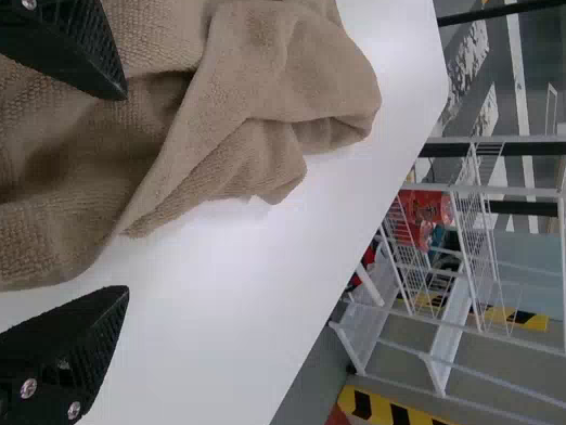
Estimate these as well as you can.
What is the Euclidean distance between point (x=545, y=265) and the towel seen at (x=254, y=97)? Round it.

It comes to 2.3 m.

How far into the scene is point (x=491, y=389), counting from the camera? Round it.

The depth is 1.8 m.

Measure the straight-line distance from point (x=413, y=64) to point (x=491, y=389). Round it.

It comes to 1.7 m.

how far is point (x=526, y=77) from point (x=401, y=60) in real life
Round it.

Around 5.8 m.

